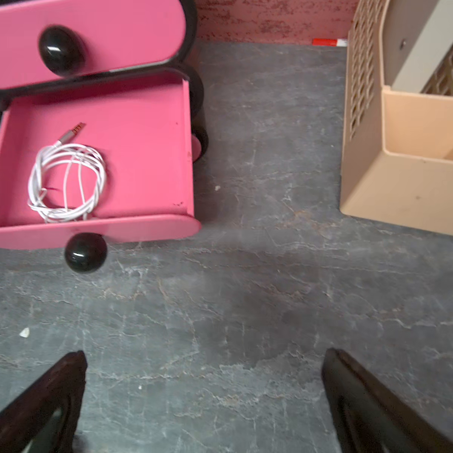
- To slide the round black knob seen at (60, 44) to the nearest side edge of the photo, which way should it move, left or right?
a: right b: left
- b: left
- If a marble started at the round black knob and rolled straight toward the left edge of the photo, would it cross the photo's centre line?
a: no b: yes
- a: no
